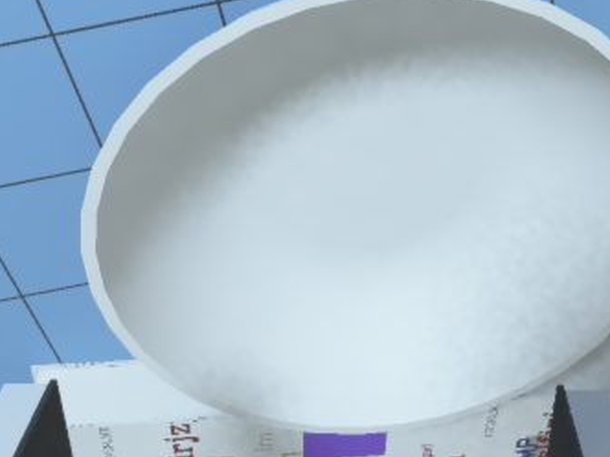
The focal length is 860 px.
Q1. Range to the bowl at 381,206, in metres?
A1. ~0.223 m

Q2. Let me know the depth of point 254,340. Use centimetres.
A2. ~23.2 cm

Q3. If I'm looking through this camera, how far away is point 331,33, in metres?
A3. ~0.183 m

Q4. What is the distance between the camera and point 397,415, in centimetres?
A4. ~23.6 cm

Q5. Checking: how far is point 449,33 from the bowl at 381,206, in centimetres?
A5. ~5.5 cm

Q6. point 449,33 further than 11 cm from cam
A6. yes

